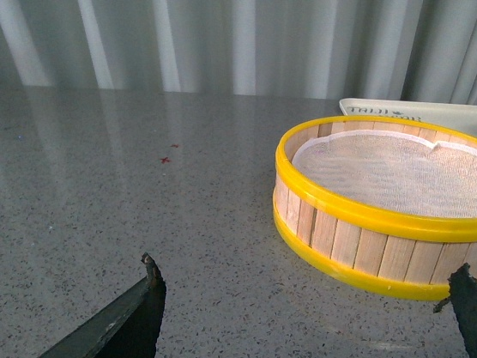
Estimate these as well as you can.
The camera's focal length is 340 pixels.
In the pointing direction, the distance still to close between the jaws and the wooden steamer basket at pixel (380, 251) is 0.102 m.
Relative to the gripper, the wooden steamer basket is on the right.
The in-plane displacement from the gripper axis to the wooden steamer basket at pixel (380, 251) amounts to 0.061 m to the right and 0.065 m down.
